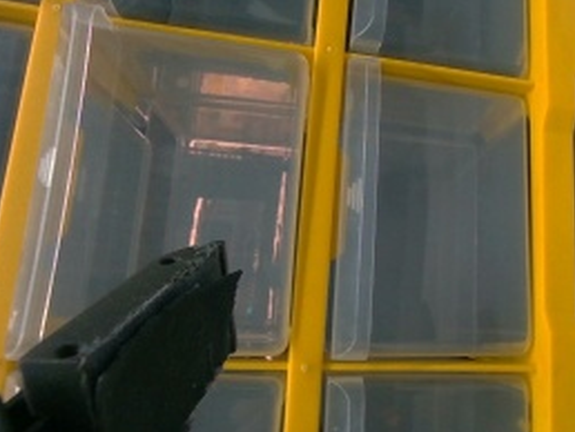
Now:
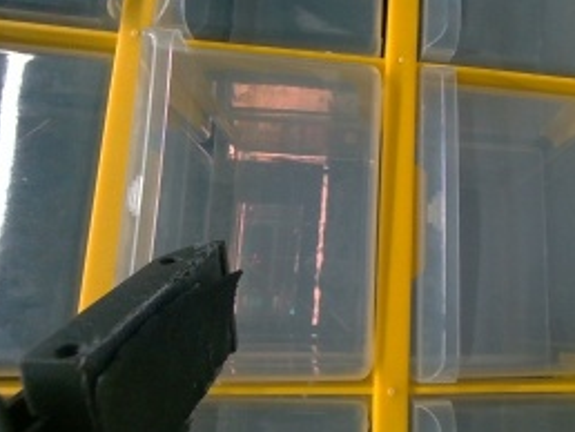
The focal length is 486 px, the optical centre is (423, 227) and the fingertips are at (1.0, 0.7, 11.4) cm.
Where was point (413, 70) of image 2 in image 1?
[341, 59]
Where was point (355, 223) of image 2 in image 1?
[281, 207]
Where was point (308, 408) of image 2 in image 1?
[225, 383]
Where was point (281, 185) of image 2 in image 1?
[217, 171]
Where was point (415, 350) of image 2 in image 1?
[330, 328]
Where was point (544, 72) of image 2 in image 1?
[471, 68]
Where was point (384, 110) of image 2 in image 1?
[310, 98]
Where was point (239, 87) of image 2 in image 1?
[169, 69]
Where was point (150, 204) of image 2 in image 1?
[63, 176]
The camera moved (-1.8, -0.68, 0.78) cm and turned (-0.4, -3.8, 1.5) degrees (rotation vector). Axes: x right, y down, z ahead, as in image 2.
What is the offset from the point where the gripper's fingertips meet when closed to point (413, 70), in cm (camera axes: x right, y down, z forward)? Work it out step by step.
Match in image 1: (341, 59)
Lens distortion: small
Without the rotation = (341, 59) rotated by (0.4, 3.8, -1.5) degrees = (369, 59)
Parallax in x = 369 - 413 = -44 px
Pixels from centre = 369 - 423 = -54 px
Depth = (focal length * move right - pixels from centre * move ahead) / parallax = (486 * (-1.8) - (-54) * 0.78) / (-44) = (-874.8 - (-42.12)) / (-44) = -832.68 / (-44) = 18.9 cm
Right of the camera = (x - centre x) * depth / focal length = (413 - 423) * 18.9 / 486 = -0.4 cm
Down from the camera = (y - centre y) * depth / focal length = (70 - 227) * 18.9 / 486 = -6.1 cm
Offset = (right, down, depth) - fingertips = (-0.4, -6.1, 18.9) - (1.0, 0.7, 11.4) = (-1.4, -6.8, 7.5) cm
Between the fingers? no
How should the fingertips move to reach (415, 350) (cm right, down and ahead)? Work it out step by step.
Match in image 1: (330, 328)
Lens distortion: small
Without the rotation = (330, 328) rotated by (0.4, 3.8, -1.5) degrees = (366, 325)
Parallax in x = 366 - 415 = -49 px
Pixels from centre = 366 - 423 = -57 px
Depth = (focal length * move right - pixels from centre * move ahead) / parallax = (486 * (-1.8) - (-57) * 0.78) / (-49) = (-874.8 - (-44.46)) / (-49) = -830.34 / (-49) = 16.9 cm
Right of the camera = (x - centre x) * depth / focal length = (415 - 423) * 16.9 / 486 = -0.3 cm
Down from the camera = (y - centre y) * depth / focal length = (350 - 227) * 16.9 / 486 = 4.3 cm
Offset = (right, down, depth) - fingertips = (-0.3, 4.3, 16.9) - (1.0, 0.7, 11.4) = (-1.3, 3.6, 5.5) cm
Between the fingers? no
